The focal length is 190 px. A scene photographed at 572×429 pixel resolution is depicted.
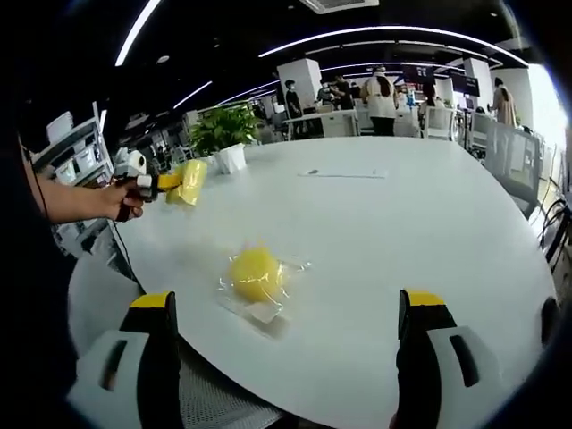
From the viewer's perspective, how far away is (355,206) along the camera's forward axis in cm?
40.9

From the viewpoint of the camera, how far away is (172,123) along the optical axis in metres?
4.99

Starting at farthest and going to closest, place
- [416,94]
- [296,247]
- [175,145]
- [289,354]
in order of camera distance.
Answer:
[175,145], [416,94], [296,247], [289,354]

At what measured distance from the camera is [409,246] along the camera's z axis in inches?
10.58

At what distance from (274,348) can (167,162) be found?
6243 millimetres

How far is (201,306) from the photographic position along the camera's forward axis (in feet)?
0.85

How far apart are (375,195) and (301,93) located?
16.942 ft

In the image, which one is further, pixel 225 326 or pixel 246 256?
pixel 246 256

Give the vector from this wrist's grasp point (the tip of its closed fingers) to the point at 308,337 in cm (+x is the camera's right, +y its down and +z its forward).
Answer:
(1.5, 9.8, 6.4)

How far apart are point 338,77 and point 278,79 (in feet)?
7.08

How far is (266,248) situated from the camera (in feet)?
1.18

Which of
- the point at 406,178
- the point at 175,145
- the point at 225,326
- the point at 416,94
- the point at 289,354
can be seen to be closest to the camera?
the point at 289,354

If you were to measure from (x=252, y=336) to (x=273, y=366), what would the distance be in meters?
0.05

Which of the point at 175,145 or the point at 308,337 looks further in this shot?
the point at 175,145

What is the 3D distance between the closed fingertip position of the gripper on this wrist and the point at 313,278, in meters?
0.15

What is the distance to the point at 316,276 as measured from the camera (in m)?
0.27

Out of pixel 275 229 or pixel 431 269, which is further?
pixel 275 229

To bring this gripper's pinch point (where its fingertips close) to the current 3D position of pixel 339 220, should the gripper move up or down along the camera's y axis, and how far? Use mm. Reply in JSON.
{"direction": "up", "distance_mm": 37}

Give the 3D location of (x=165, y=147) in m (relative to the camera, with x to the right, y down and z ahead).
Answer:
(-3.940, -2.057, 4.948)

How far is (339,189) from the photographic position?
0.50m

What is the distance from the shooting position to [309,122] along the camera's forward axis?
4014mm

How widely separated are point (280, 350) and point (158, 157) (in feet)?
21.23

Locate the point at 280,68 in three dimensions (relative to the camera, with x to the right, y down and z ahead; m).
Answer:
(-0.205, -4.091, 4.263)

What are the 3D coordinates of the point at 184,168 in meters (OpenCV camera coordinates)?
(-0.199, -0.083, 0.320)

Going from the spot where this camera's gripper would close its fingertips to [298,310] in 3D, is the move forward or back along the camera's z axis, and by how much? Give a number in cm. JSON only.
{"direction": "forward", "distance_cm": 10.2}

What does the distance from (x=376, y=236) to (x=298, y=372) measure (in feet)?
0.84

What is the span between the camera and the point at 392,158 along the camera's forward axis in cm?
62.4
